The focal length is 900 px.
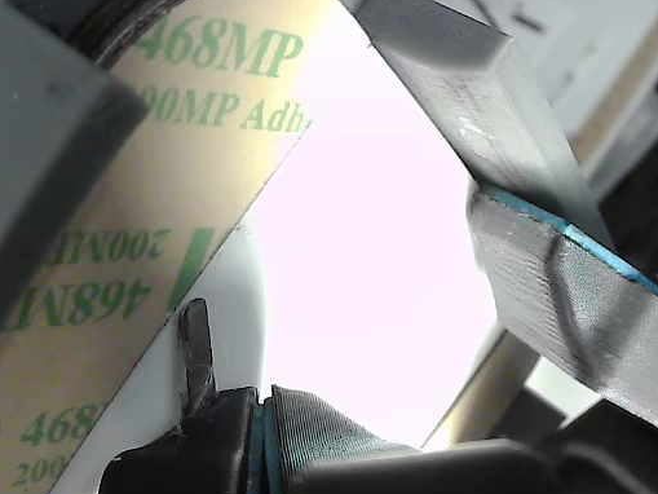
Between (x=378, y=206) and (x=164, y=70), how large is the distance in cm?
5.2

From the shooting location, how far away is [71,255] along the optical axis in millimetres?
91

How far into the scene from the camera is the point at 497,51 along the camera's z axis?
0.104 m

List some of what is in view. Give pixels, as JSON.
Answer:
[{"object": "protective film", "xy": [149, 210]}]

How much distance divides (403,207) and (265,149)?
0.124ft

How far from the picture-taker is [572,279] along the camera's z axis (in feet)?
0.419

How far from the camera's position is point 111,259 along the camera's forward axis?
0.313ft

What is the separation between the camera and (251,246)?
4.49 inches

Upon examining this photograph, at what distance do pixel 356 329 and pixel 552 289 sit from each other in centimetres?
3.4

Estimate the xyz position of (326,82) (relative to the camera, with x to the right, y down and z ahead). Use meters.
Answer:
(0.000, -0.020, 0.107)

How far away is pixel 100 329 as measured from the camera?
0.100m

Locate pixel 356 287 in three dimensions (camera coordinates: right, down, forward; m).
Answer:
(0.004, 0.006, 0.139)

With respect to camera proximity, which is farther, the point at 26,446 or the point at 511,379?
the point at 511,379

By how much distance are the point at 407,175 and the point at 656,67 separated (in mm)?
1866

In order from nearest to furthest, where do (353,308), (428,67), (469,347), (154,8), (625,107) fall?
(154,8), (428,67), (353,308), (469,347), (625,107)

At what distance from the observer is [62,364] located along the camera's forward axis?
98mm

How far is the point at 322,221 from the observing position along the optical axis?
0.123 metres

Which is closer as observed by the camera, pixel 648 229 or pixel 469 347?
pixel 469 347
